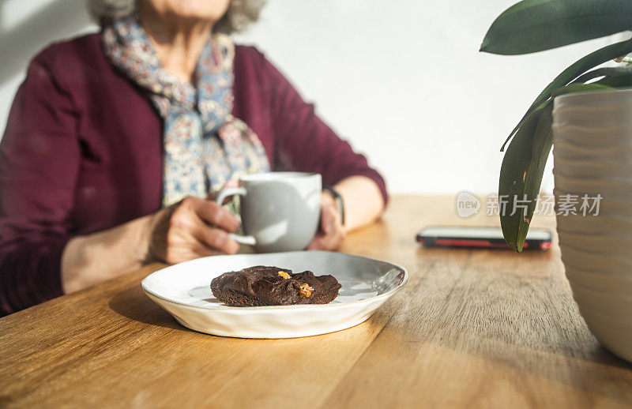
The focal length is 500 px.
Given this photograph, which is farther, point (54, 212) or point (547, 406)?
point (54, 212)

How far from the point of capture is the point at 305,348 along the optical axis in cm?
31

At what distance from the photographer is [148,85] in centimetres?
93

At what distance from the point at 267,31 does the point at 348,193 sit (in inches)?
32.5

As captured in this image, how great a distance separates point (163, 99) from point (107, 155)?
0.15 meters

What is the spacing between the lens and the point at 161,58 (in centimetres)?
104

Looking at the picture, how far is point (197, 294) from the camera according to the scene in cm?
40

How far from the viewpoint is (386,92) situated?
1368 millimetres

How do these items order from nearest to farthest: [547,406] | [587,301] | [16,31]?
[547,406]
[587,301]
[16,31]

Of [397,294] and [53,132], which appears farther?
[53,132]

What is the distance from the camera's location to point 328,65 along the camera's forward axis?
4.86ft

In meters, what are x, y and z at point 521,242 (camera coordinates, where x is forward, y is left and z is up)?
(0.34, -0.14, -0.03)

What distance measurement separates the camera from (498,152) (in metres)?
0.36

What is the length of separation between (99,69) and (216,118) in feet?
0.76

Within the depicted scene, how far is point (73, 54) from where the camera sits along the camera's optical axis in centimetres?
91

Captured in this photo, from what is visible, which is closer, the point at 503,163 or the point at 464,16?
the point at 503,163

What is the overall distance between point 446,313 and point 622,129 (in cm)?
18

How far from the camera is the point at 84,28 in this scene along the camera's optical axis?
1.11 meters

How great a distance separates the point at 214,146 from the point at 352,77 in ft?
1.93

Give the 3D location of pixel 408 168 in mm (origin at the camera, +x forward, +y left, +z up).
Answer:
(1396, -256, 100)

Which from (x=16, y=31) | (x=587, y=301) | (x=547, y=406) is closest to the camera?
(x=547, y=406)

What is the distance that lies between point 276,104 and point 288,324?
0.90 m

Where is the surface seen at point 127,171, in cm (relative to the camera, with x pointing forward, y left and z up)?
(94, 35, 6)
